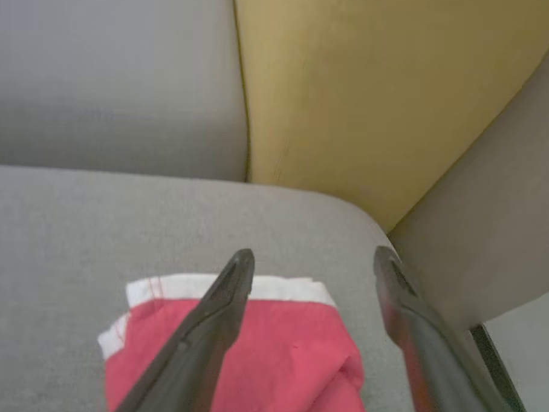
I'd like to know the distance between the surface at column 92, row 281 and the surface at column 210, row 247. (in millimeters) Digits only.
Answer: 88
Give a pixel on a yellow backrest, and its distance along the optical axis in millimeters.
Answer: column 376, row 82, 325 millimeters
